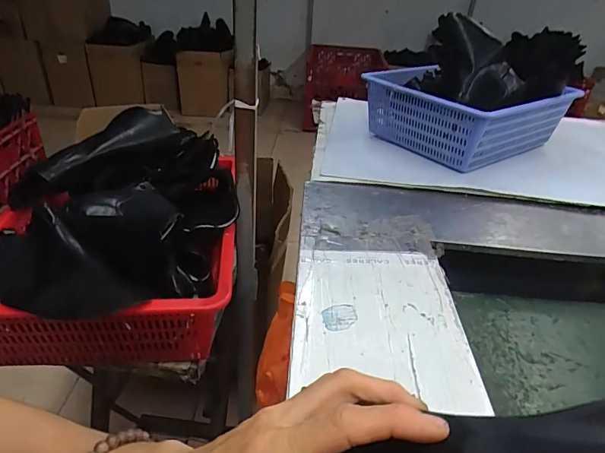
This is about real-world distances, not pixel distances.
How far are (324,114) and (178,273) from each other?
0.849 meters

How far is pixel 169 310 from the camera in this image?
1.748ft

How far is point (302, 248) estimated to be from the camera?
73.6 centimetres

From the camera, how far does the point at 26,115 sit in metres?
1.824

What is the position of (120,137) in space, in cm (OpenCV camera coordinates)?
(-33.1, -16.1, 77.1)

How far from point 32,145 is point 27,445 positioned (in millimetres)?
2014

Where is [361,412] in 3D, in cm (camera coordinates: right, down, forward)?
(2.9, 9.2, 21.0)

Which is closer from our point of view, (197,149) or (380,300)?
(380,300)

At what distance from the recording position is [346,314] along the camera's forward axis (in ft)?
1.974

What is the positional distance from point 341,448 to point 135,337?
0.452 meters

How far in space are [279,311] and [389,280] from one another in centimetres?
42.7

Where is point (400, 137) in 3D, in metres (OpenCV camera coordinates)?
(0.241, -0.218, 1.046)

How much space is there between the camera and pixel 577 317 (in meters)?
0.679

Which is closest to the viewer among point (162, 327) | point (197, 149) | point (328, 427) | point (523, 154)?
point (328, 427)

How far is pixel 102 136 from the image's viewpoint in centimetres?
78.4

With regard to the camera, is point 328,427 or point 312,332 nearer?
point 328,427

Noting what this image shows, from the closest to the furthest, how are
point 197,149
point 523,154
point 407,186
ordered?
point 197,149, point 407,186, point 523,154

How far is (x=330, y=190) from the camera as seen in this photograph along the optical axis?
92.0 cm

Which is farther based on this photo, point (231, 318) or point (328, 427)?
point (231, 318)

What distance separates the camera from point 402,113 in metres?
1.015

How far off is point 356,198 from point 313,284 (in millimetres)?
301

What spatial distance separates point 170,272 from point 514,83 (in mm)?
853

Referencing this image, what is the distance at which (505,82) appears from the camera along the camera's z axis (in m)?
0.955
